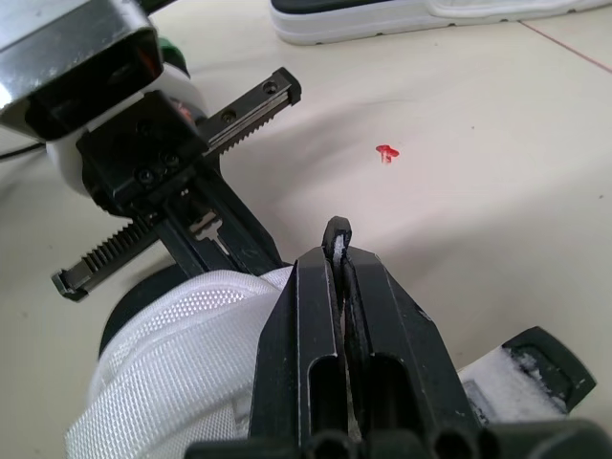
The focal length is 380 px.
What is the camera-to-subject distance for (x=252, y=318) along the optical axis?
0.300 feet

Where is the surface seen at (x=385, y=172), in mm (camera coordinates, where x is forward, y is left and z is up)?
(203, -41, 32)

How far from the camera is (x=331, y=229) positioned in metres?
0.107

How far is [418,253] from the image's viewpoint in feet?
0.565

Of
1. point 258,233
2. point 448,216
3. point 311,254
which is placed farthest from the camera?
point 448,216

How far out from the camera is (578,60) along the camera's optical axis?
0.776 ft

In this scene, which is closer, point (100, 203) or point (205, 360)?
point (205, 360)

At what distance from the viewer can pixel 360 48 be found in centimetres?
26.9

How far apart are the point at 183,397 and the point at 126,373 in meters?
0.018

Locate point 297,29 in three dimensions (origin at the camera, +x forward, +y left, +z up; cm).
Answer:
(26.9, 0.8, 14.7)

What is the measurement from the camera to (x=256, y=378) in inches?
2.45

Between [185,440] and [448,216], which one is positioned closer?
[185,440]

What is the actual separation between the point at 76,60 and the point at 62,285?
96mm

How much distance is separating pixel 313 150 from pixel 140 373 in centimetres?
16.1

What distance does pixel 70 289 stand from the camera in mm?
140

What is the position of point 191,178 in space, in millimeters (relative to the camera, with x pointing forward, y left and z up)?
(133, 42, 19)

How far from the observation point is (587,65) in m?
0.233

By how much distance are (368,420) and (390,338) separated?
14mm

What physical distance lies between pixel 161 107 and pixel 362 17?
195 millimetres

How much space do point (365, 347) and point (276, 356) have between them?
16 millimetres

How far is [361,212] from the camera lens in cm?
19.0

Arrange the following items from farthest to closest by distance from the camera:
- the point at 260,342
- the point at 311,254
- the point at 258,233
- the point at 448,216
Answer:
1. the point at 448,216
2. the point at 258,233
3. the point at 311,254
4. the point at 260,342

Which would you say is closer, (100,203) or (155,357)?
(155,357)
